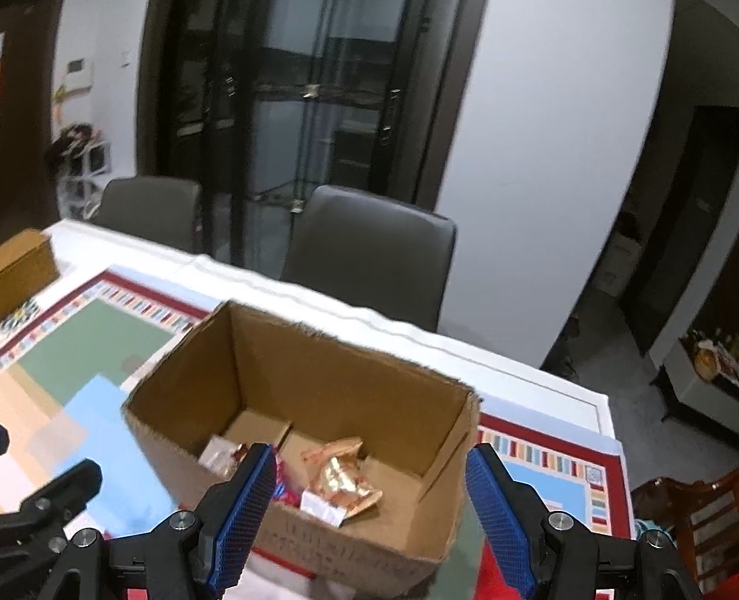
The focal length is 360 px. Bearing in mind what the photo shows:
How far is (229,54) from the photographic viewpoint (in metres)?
1.276

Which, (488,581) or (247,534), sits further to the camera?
(488,581)

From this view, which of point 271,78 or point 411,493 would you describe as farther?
point 271,78

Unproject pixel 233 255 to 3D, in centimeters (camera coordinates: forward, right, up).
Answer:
(172.7, -68.2, 23.8)

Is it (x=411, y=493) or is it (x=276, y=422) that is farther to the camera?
(x=276, y=422)

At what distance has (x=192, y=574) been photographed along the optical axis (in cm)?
5.4

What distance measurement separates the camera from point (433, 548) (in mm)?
183

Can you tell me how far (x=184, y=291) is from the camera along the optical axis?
0.573 metres

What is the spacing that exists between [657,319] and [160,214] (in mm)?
2973

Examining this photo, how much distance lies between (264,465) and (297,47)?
5.049 ft

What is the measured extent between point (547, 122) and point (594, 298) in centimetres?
235.9

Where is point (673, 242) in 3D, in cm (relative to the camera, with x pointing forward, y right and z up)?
(210.0, 239.4, 56.5)

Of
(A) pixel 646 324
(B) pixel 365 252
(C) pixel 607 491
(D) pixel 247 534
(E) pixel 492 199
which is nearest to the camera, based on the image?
(D) pixel 247 534

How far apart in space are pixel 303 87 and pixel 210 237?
3.088 feet

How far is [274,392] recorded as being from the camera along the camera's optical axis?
0.349 meters

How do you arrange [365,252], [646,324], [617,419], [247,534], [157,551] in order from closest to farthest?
[157,551] → [247,534] → [365,252] → [617,419] → [646,324]

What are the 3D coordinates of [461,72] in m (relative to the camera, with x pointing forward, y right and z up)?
(0.958, 0.283, 0.735)

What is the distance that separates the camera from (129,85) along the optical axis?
1.333 m

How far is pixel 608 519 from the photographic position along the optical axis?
0.319 metres

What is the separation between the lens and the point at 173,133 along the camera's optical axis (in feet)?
5.470

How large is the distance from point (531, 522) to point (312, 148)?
1496mm

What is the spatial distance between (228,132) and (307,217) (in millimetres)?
1008

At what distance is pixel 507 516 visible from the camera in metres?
0.076
